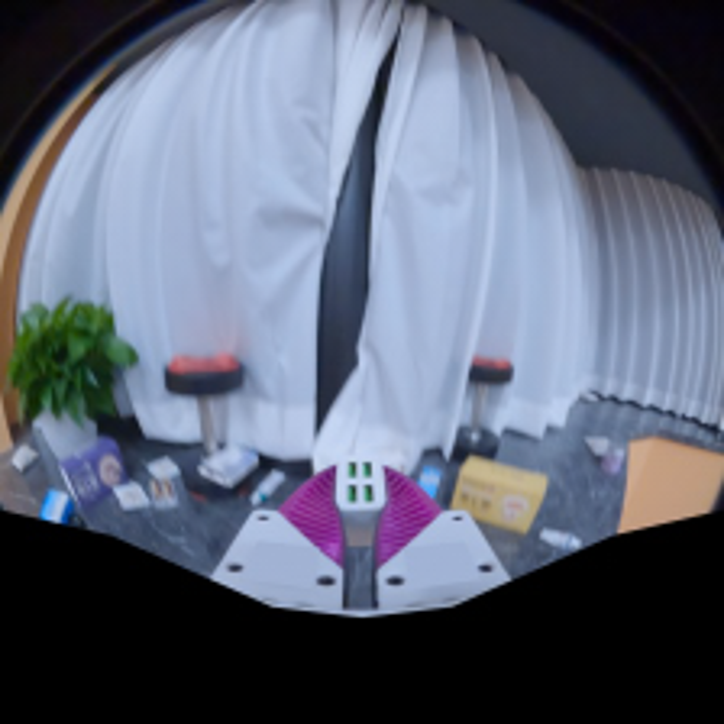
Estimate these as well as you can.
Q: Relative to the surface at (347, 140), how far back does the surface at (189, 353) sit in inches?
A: 3.6
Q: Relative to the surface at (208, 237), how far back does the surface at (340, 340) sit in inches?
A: 5.1
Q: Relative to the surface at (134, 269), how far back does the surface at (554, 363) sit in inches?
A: 13.2
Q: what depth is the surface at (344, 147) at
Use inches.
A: 16.9
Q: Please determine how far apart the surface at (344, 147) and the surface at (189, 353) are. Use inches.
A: 20.6
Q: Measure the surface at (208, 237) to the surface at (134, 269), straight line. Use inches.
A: 7.9
